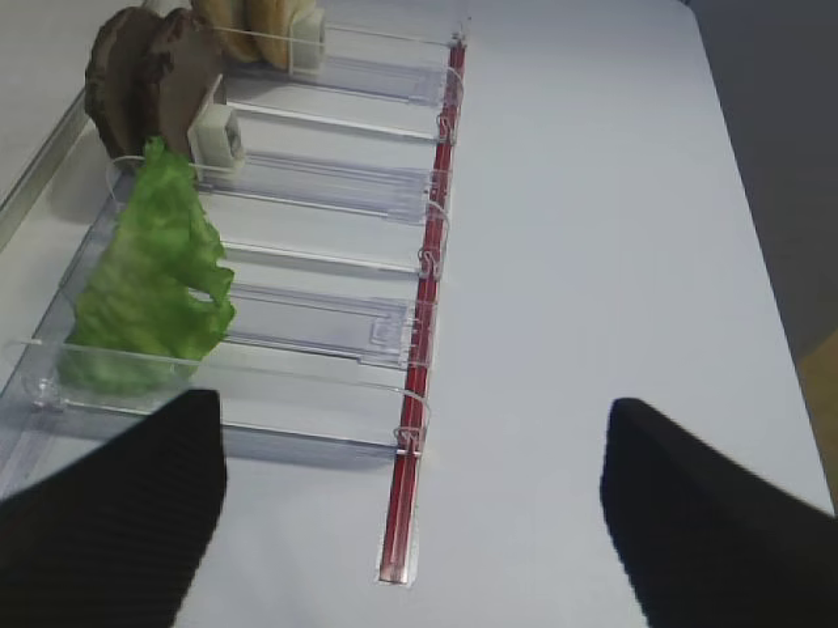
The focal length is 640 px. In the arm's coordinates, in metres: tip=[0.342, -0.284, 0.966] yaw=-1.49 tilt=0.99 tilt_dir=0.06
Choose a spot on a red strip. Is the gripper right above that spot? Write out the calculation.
Red strip: at (426, 329)
Where the gripper would land: (401, 595)
Error right in the picture: about 0.010 m
Error up in the picture: about 0.130 m
Picture right, in the arm's axes = (cos(yaw), sin(yaw)) = (cos(-1.49), sin(-1.49)) = (0.081, -0.997)
Picture up, in the arm's axes = (-sin(yaw), cos(yaw)) = (0.997, 0.081)
Move = error right * picture right + error up * picture up = 0.010 * (0.081, -0.997) + 0.130 * (0.997, 0.081) = (0.130, 0.001) m
Target = tip + move = (0.342, -0.284) + (0.130, 0.001) = (0.472, -0.283) m
Distance to move = sqrt(0.130^2 + 0.001^2) = 0.130 m
Lined up (within 0.02 m)? 0.130 >= 0.02, so no
